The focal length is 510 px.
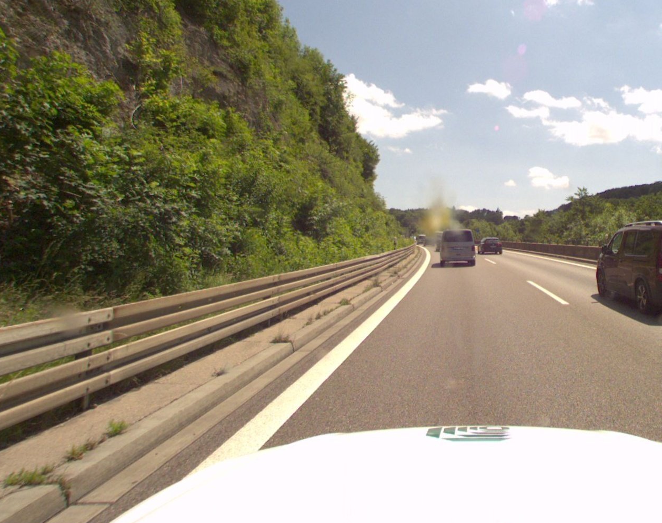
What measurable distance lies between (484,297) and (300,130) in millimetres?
16770

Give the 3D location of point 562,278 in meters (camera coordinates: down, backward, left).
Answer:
(0.64, -16.83, -8.21)

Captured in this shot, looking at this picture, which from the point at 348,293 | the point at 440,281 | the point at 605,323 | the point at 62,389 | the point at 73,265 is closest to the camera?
the point at 62,389

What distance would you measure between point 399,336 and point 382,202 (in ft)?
174

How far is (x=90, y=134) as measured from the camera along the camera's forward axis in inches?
422

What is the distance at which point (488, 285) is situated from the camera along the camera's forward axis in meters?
15.0

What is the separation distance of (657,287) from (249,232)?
344 inches

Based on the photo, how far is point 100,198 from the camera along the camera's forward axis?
969cm

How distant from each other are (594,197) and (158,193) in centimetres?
5499

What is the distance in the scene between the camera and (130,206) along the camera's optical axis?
35.4ft

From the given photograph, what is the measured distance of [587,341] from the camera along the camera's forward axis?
667 centimetres

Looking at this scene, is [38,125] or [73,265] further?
[38,125]

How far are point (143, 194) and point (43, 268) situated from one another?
74.6 inches

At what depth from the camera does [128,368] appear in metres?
5.23

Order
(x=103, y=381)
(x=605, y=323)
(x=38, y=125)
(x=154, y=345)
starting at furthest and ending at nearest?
(x=38, y=125)
(x=605, y=323)
(x=154, y=345)
(x=103, y=381)

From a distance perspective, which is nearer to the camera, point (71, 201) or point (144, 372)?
point (144, 372)

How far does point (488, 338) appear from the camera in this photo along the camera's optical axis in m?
7.35

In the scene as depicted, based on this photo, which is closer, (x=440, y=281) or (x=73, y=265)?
(x=73, y=265)

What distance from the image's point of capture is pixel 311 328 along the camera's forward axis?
8.49 metres

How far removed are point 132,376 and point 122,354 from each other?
30 cm

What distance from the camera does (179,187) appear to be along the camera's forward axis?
1118 centimetres

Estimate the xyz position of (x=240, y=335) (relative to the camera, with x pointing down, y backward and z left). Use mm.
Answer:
(1014, -7829, 1153)

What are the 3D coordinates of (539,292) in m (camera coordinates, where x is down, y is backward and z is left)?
(0.85, -12.84, -5.58)
